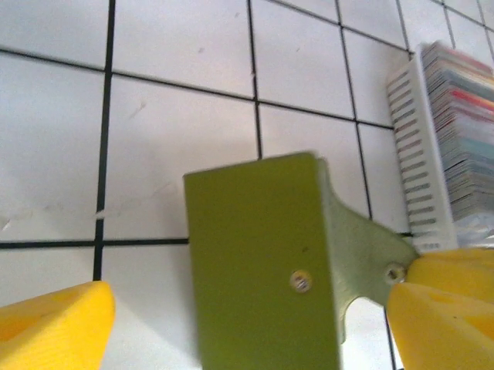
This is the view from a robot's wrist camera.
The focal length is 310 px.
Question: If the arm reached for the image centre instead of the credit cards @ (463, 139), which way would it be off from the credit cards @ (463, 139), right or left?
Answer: Left.

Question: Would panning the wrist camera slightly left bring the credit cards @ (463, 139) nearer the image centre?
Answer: No.

